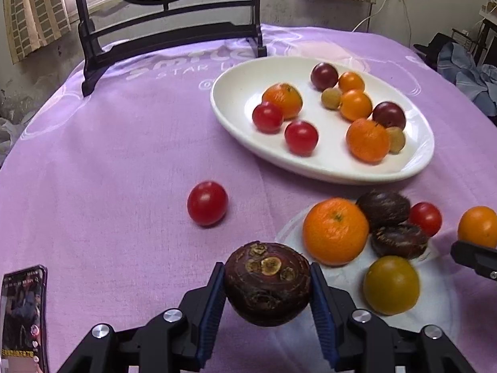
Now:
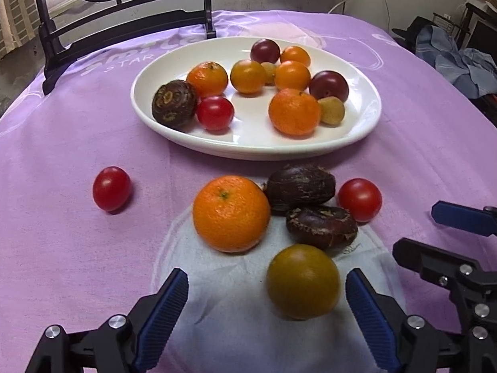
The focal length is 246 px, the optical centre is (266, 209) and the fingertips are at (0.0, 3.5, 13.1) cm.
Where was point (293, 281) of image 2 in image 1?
[387, 285]
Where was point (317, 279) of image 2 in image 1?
[405, 282]
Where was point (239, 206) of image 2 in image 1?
[352, 227]
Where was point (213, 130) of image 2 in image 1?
[301, 152]
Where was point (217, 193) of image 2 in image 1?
[331, 215]
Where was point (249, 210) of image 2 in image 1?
[359, 230]
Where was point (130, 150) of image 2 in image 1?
[212, 164]
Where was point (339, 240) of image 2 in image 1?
[415, 250]
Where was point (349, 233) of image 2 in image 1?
[422, 244]
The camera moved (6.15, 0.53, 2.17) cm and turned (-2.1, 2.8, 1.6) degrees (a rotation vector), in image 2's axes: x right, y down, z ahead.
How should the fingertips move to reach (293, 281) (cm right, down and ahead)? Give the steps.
Same point in image 1: (387, 285)
Lens distortion: too large to triangulate
Estimated depth ≈ 11.2 cm
Right of the camera = (x − centre x) × depth / focal length = (293 − 266) × 11.2 / 246 = 1.2 cm
Down from the camera = (y − centre y) × depth / focal length = (281 − 209) × 11.2 / 246 = 3.3 cm
Offset = (right, down, depth) − fingertips = (1.2, 3.3, 11.2) − (0.0, 3.5, 13.1) = (1.2, -0.2, -1.9) cm
Between the fingers? yes
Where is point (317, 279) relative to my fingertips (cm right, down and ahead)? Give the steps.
Same point in image 1: (405, 282)
Lens distortion: too large to triangulate
Estimated depth ≈ 11.1 cm
Right of the camera ≈ 2.4 cm
Down from the camera ≈ 3.3 cm
Offset = (right, down, depth) − fingertips = (2.4, 3.3, 11.1) − (0.0, 3.5, 13.1) = (2.4, -0.2, -2.0) cm
Between the fingers? maybe
